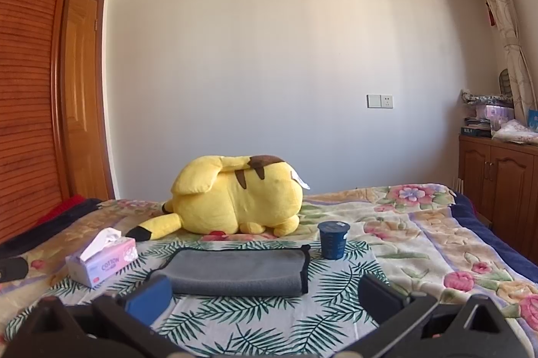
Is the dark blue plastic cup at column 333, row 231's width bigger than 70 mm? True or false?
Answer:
false
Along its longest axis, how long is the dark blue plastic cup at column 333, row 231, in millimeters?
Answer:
Maybe 82 mm.
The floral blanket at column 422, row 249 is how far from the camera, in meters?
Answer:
I'd estimate 0.613 m.
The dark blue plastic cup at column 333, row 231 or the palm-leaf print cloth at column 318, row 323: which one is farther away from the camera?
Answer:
The farther one is the dark blue plastic cup.
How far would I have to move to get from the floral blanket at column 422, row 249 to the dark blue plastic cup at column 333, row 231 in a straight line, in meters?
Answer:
Straight line: 0.257 m.
